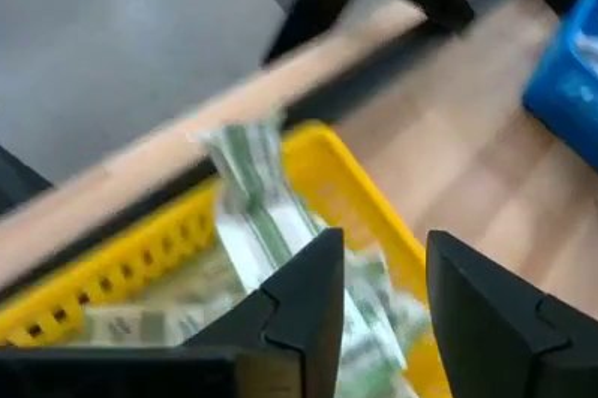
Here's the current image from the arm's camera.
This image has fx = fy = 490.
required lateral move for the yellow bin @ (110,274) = left
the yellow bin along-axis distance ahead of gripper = 26 mm
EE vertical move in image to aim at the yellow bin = down
